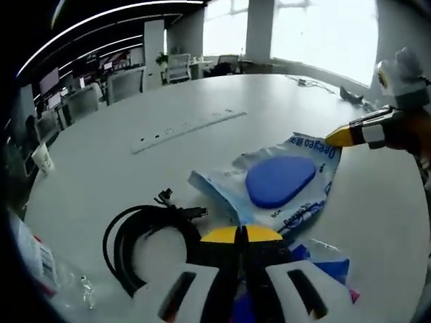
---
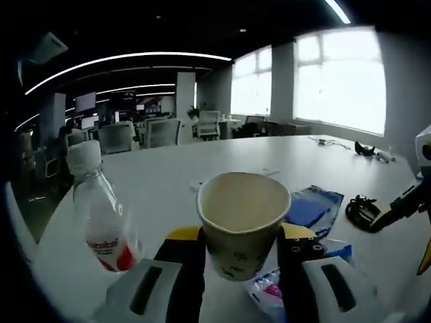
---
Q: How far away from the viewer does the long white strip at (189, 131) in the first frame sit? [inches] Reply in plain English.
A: Roughly 12.4 in from the viewpoint.
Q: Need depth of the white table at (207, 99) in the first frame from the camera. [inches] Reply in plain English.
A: Somewhere near 19.1 in.
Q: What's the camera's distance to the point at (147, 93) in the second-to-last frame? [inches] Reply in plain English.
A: About 26.0 in from the camera.
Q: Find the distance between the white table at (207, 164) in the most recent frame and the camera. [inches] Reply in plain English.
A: Somewhere near 22.7 in.
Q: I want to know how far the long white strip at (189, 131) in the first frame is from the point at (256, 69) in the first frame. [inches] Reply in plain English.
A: About 94.9 in, straight-line.
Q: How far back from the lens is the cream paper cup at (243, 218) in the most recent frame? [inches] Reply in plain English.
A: The cream paper cup at (243, 218) in the most recent frame sits about 5.1 in away.
